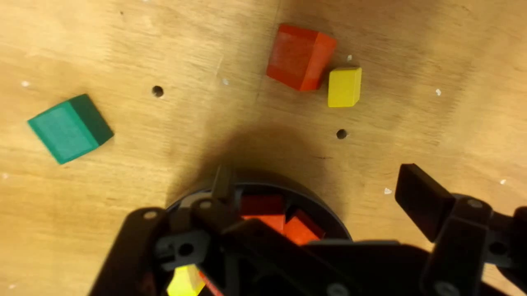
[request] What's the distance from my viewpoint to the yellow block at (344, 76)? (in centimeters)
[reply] 22.7 centimeters
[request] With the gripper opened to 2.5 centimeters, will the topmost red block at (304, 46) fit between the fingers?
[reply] no
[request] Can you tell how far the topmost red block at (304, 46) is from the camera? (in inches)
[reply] 8.1 inches
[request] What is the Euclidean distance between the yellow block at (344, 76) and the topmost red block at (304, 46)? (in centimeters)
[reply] 4.2 centimeters
